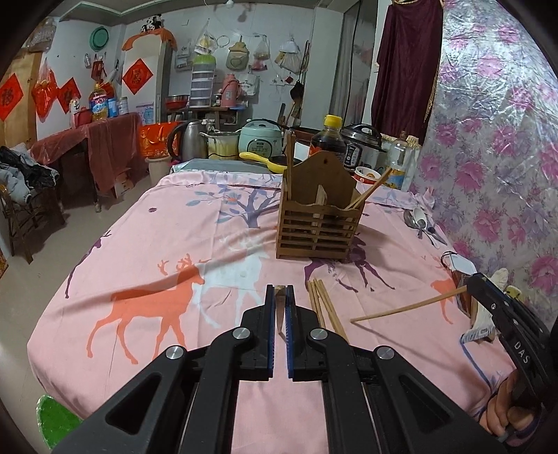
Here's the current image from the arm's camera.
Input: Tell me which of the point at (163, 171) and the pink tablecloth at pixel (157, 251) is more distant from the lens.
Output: It would be the point at (163, 171).
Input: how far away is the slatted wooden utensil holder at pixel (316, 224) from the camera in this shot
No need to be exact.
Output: The camera is 38 cm from the slatted wooden utensil holder at pixel (316, 224).
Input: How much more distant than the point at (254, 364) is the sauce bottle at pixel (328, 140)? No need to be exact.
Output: 30 cm more distance.
